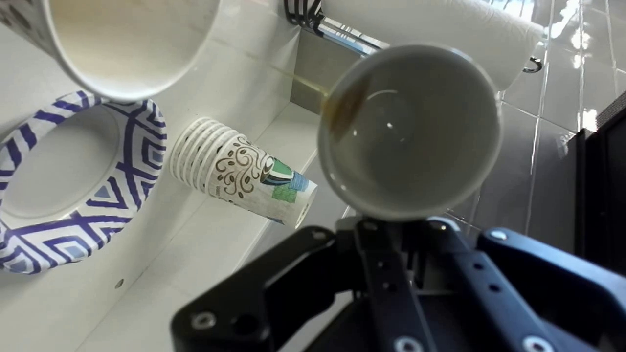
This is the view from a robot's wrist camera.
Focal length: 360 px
Query: how long is the paper cup at [255, 182]
A rough figure will do.
Result: 0.12 metres
Query: Let me know whether the paper cup at [255, 182] exceeds 0.17 metres in width.
Result: no
Query: Which is further into the scene, the paper cup at [255, 182] or the white mug at [409, 137]?
Result: the paper cup
